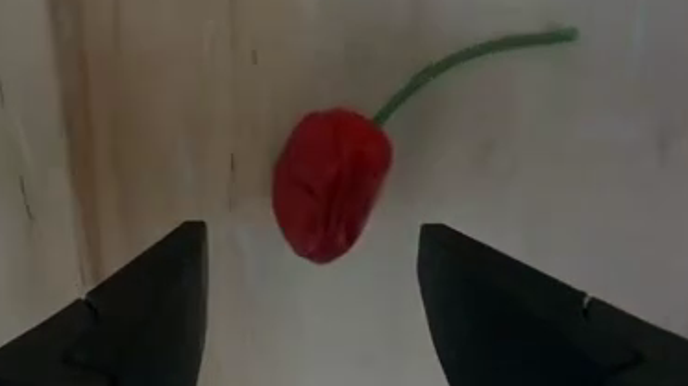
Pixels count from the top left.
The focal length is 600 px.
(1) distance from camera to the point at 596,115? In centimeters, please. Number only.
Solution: 13.1
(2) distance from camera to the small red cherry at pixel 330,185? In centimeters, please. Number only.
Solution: 11.1
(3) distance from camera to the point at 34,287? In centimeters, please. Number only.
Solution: 12.3
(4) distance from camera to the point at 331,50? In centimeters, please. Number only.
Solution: 11.6
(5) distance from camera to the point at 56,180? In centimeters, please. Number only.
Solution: 11.5
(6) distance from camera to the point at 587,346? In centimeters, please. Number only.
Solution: 6.8
